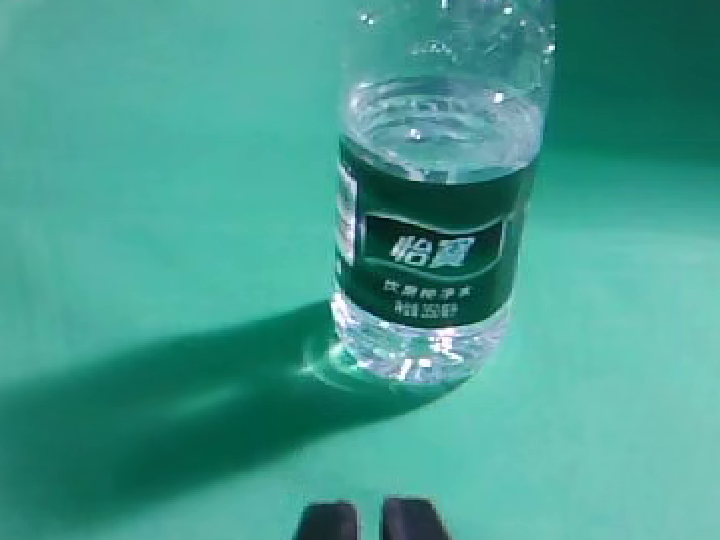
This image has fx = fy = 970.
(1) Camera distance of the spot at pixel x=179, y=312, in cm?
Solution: 34.9 cm.
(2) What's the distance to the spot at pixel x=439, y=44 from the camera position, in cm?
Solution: 25.9 cm.
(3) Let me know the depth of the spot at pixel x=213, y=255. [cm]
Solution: 37.9 cm.
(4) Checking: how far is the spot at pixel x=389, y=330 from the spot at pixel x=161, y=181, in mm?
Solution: 157 mm.
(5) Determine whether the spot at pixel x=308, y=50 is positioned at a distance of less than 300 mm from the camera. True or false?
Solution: False.
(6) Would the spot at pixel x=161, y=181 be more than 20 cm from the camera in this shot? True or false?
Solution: True.
